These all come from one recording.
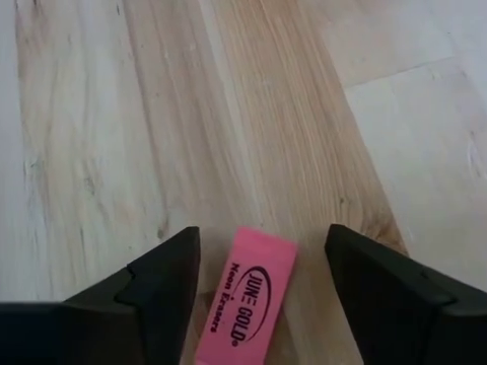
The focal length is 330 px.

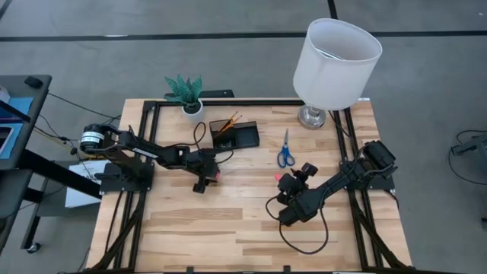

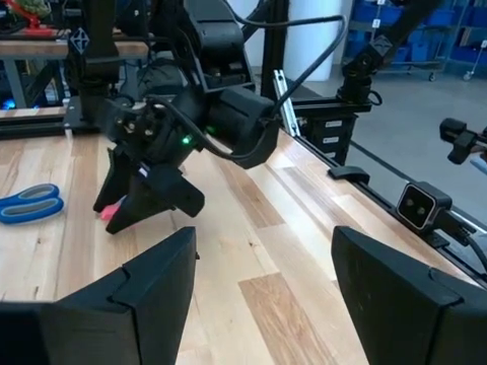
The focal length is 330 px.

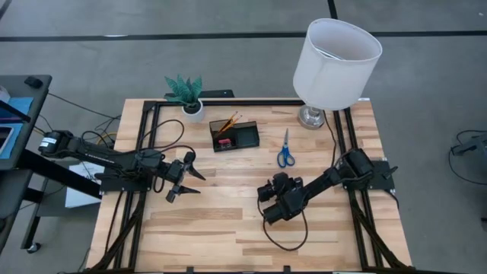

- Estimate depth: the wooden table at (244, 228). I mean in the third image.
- Around 15.6in.
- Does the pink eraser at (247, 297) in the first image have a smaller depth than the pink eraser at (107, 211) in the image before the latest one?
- Yes.
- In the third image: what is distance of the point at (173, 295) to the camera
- Around 3.2in.
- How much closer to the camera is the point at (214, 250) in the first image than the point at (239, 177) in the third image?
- 15.9in.
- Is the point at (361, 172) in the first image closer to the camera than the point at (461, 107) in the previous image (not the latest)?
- Yes.
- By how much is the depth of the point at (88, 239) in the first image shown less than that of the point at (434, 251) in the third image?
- 10.7in.
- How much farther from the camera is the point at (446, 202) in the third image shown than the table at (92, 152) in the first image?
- 10.4in.
